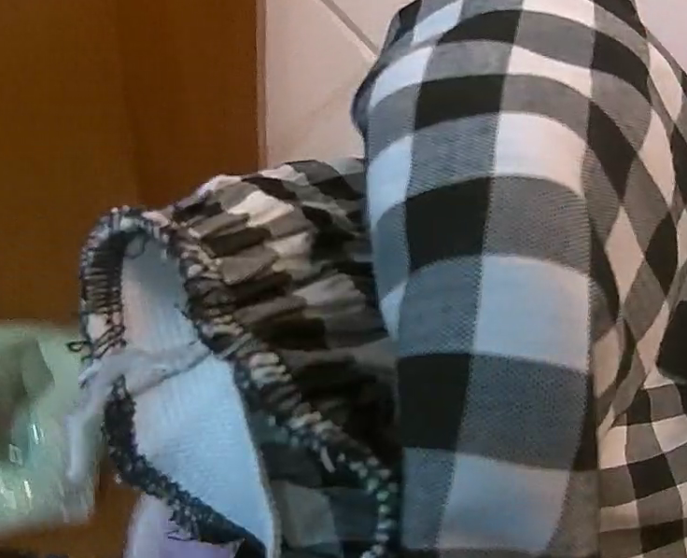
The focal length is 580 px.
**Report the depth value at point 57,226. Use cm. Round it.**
56

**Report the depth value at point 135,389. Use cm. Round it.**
9

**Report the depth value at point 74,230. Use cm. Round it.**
57

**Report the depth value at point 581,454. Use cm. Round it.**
6

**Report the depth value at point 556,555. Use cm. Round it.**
6

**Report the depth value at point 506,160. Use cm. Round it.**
7

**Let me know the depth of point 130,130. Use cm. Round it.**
52

